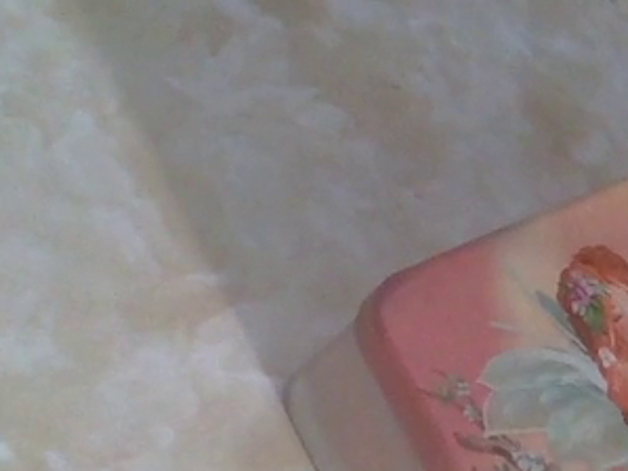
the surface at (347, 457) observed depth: 24.9 cm
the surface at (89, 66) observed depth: 30.8 cm
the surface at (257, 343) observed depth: 28.4 cm
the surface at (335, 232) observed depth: 31.3 cm
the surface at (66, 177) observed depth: 28.7 cm
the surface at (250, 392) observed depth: 27.6 cm
